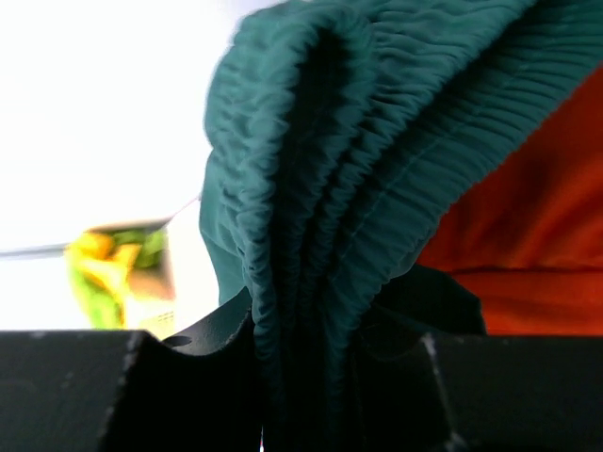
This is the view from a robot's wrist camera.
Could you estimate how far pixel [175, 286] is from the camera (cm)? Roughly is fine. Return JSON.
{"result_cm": 83}
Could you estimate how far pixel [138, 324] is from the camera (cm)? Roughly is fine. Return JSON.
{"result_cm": 77}
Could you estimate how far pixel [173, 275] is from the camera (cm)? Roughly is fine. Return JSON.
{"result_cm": 83}
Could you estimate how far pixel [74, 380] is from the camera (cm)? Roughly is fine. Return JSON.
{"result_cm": 3}
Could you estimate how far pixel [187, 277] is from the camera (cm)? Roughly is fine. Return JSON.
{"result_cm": 77}
